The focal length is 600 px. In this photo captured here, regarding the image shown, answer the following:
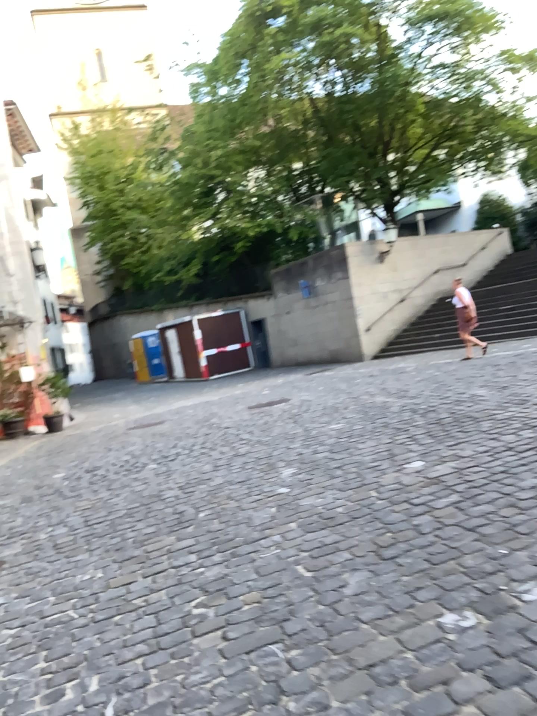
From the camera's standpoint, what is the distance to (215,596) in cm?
289

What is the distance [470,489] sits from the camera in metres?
3.63

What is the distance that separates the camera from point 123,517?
4.54 metres

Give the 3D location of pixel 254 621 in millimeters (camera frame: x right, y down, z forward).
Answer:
(-55, 1166, 2580)

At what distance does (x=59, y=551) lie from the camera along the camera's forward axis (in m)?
4.11

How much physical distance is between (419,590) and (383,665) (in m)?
0.52

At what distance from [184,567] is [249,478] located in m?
1.66

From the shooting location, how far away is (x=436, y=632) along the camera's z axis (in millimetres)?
2225

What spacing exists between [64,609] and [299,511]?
4.94 feet

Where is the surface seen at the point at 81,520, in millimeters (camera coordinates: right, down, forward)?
(-1464, 1338, 4715)

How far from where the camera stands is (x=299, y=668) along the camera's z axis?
7.18 feet

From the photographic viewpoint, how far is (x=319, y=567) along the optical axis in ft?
9.76

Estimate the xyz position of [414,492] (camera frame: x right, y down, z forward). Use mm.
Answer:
(928, 898, 3789)

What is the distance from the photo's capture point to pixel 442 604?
2.40 m

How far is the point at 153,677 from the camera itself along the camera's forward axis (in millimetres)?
2332
